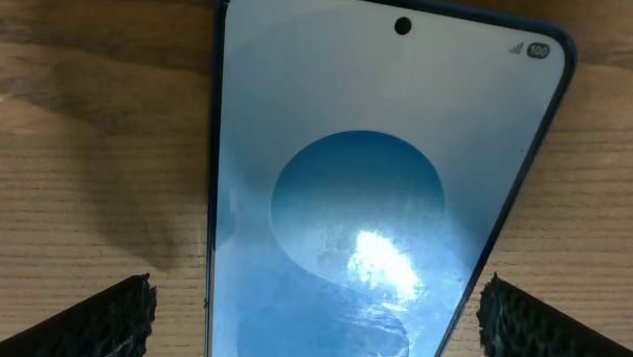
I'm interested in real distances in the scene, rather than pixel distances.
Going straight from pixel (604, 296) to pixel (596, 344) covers 6.5cm.
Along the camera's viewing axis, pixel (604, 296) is 10.8cm out.
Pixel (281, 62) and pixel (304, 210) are 3.6cm apart.
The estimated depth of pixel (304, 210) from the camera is 8.7cm.
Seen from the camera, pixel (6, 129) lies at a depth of 8.6cm.
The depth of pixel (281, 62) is 7.1cm.
